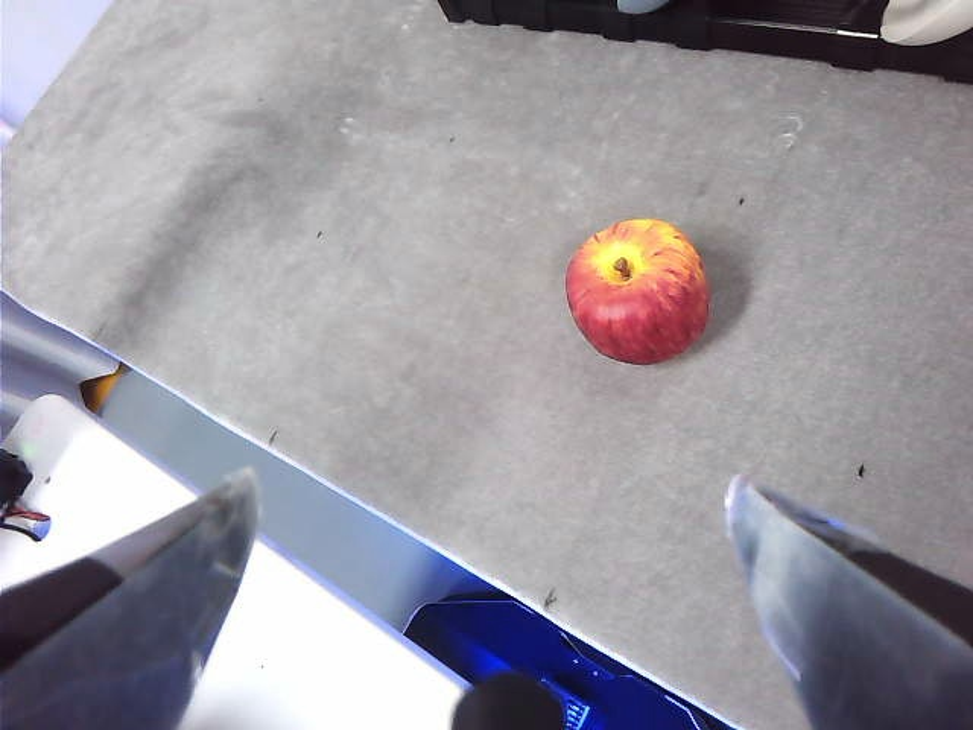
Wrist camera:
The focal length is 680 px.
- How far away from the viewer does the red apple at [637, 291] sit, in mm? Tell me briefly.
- Along the camera's viewing axis, the red apple at [637, 291] is 331 mm out.
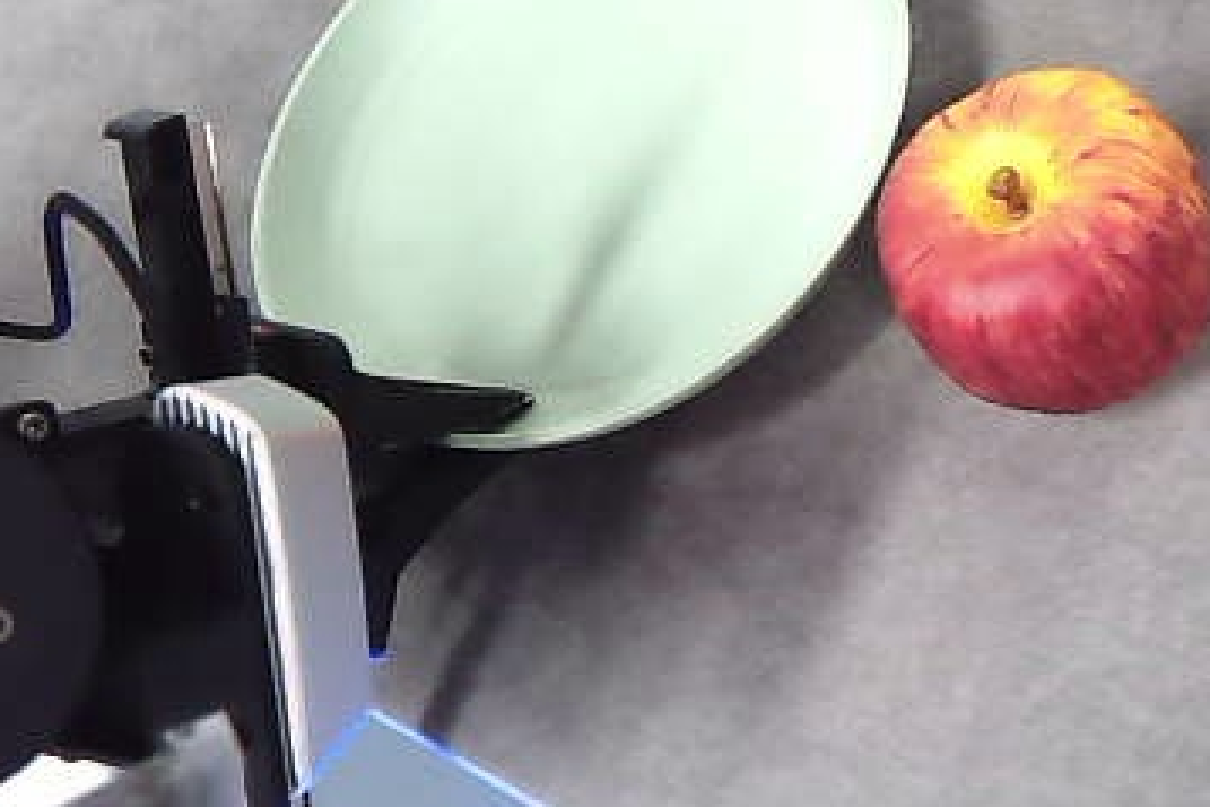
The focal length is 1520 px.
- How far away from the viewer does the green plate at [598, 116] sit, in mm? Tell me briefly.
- Along the camera's viewing axis, the green plate at [598, 116] is 452 mm out.
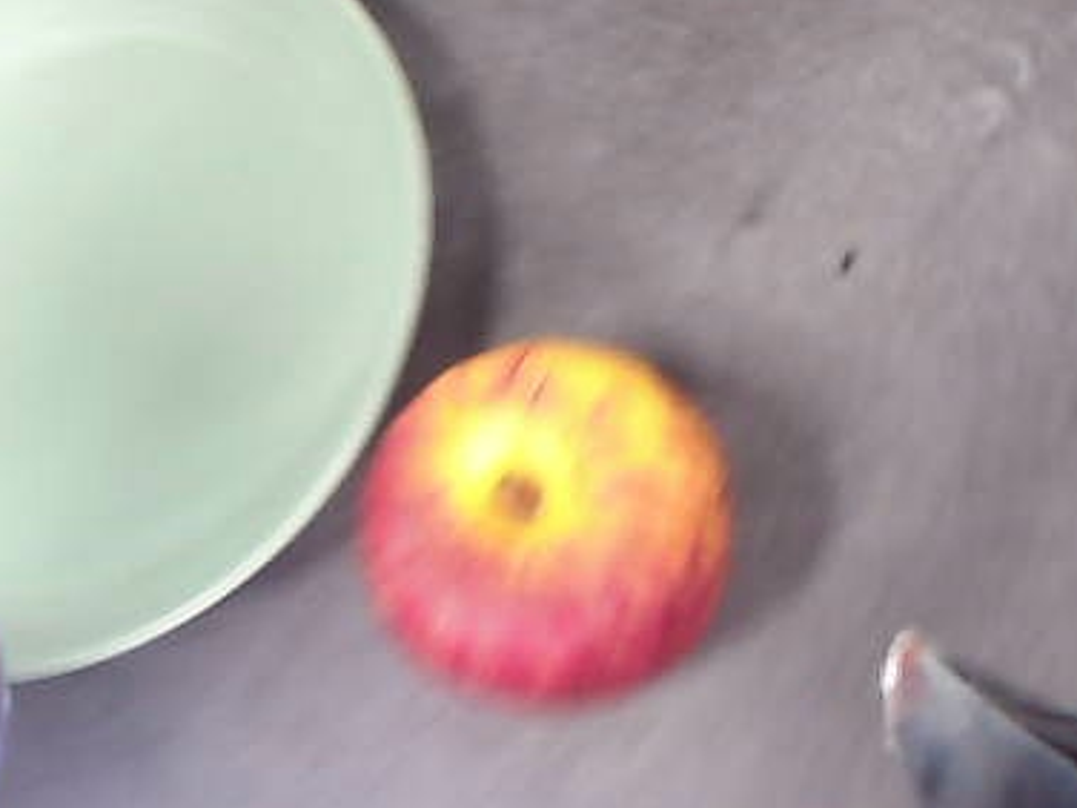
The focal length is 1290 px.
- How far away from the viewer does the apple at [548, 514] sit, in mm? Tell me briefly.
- Along the camera's viewing axis, the apple at [548, 514] is 232 mm out.
